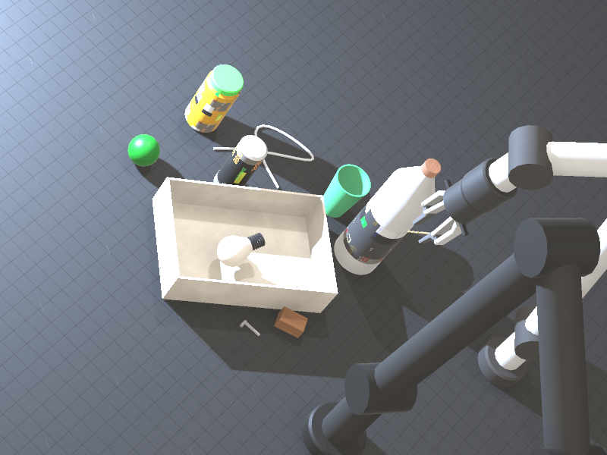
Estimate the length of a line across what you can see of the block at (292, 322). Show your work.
Actual size ≈ 5.2 cm
Edge pixels: (278, 315), (304, 329)
Size in pixels = √((304 − 278)² + (329 − 315)²) = 30 px
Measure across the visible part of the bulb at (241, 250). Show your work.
Actual size ≈ 4.5 cm
Edge pixels: (240, 237), (242, 262)
Size in pixels = √((242 − 240)² + (262 − 237)²) = 25 px
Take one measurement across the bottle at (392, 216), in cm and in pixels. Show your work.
Actual size ≈ 8.5 cm
Edge pixels: (372, 198), (409, 230)
Size in pixels = √((409 − 372)² + (230 − 198)²) = 49 px
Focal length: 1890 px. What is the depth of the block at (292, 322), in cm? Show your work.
Distance = focal length × actual size / size in pixels = 1890 × 5.2 / 30 = 327.6 cm
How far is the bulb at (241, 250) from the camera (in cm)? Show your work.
Distance = focal length × actual size / size in pixels = 1890 × 4.5 / 25 = 340.2 cm
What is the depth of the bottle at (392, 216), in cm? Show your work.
Distance = focal length × actual size / size in pixels = 1890 × 8.5 / 49 = 327.9 cm
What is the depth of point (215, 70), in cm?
336.1
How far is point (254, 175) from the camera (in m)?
3.455
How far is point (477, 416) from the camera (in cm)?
338.7
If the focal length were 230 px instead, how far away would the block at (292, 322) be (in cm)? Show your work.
Distance = focal length × actual size / size in pixels = 230 × 5.2 / 30 = 39.9 cm
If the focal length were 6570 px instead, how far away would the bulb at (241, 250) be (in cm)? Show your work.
Distance = focal length × actual size / size in pixels = 6570 × 4.5 / 25 = 1182.6 cm
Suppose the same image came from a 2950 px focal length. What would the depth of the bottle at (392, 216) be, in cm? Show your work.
Distance = focal length × actual size / size in pixels = 2950 × 8.5 / 49 = 511.7 cm
